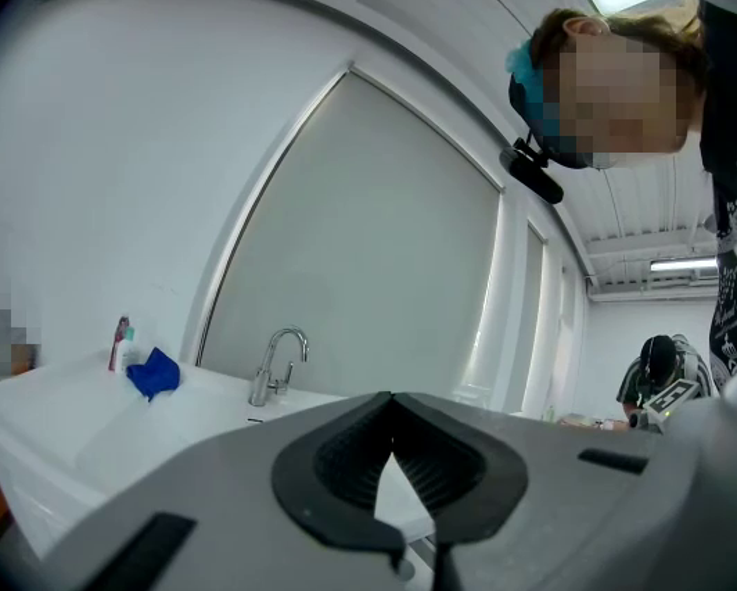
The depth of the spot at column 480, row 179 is 1.5 m.
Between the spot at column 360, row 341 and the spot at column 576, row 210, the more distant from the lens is the spot at column 576, row 210.
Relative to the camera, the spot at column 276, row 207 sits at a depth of 0.8 m.
